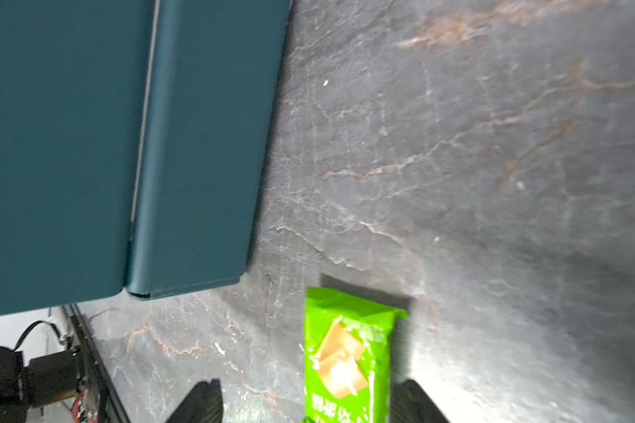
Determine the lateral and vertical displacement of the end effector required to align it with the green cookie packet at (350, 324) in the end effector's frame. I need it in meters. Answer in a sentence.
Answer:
In gripper coordinates, pointing the fingers straight at the green cookie packet at (350, 324) calls for a shift of 0.019 m to the right and 0.023 m down.
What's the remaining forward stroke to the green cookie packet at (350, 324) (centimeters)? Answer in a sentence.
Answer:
Depth-wise, along the approach, the green cookie packet at (350, 324) lies in front of the fingers by 4.9 cm.
